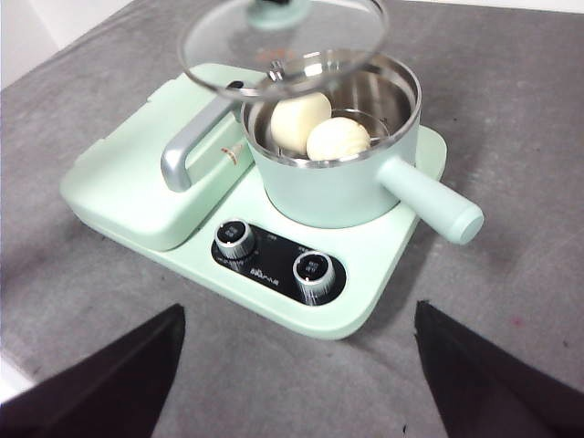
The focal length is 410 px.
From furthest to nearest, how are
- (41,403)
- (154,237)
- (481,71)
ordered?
(481,71) → (154,237) → (41,403)

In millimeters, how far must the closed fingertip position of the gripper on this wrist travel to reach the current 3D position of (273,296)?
223

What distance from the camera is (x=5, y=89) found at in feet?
2.581

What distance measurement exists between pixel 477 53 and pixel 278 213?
0.416 metres

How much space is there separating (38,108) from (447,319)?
0.813 m

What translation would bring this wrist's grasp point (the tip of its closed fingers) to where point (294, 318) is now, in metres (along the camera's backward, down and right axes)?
(-0.204, 0.051, -0.005)

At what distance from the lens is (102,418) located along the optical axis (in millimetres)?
81

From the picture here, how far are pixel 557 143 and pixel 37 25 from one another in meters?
1.513

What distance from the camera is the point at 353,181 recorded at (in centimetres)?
32.6

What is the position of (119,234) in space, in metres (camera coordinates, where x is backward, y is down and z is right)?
(-0.410, 0.017, -0.178)

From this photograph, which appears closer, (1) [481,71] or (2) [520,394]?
(2) [520,394]

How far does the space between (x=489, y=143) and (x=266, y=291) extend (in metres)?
0.324

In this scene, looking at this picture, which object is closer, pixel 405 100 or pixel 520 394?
pixel 520 394

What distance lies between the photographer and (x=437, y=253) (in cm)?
40.7

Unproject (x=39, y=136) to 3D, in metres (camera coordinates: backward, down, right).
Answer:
(-0.662, -0.130, -0.416)

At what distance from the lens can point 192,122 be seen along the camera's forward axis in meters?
0.396

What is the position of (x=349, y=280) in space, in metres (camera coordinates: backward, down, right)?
(-0.341, 0.052, 0.041)

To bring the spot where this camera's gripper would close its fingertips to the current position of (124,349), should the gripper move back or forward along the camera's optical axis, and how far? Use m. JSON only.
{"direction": "back", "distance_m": 0.030}

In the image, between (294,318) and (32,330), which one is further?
(32,330)

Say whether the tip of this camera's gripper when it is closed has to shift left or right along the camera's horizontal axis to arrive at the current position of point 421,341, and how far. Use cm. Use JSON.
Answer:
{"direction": "right", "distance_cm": 3.3}

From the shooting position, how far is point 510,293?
369mm

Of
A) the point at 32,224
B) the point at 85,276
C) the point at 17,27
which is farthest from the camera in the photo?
the point at 17,27

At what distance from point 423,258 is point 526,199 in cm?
12.9

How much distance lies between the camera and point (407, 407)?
0.325 m

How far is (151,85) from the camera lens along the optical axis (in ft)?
2.312

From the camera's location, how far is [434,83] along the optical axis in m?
0.575

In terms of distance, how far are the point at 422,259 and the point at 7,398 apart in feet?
1.373
